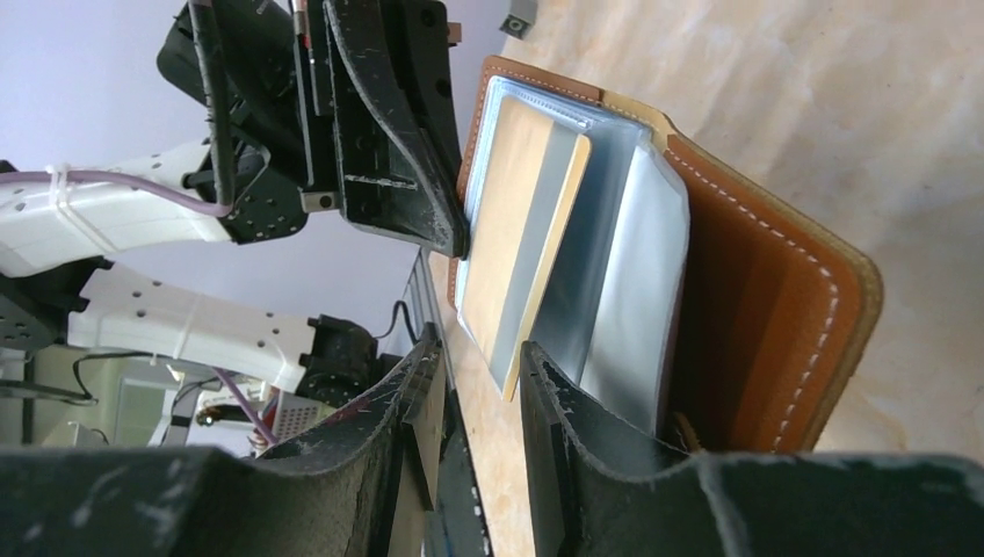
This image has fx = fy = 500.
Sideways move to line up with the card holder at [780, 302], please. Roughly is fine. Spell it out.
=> right by two inches
